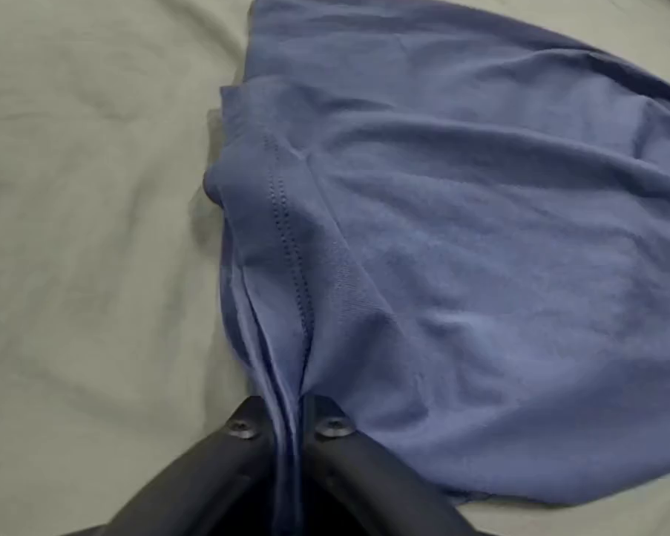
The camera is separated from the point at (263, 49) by 205mm.
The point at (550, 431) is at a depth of 120mm.
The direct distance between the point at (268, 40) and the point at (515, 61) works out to 157mm.
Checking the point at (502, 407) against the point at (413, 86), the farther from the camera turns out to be the point at (413, 86).
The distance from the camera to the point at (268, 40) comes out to 212mm.
